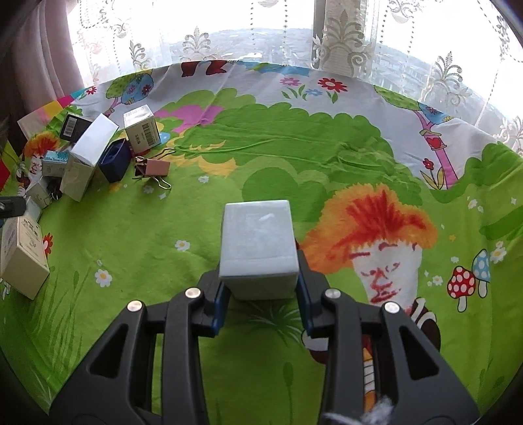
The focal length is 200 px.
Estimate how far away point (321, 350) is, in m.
0.090
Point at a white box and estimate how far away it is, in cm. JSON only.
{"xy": [258, 257], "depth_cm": 8.2}
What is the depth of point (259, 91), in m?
0.260
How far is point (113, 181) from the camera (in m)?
0.184
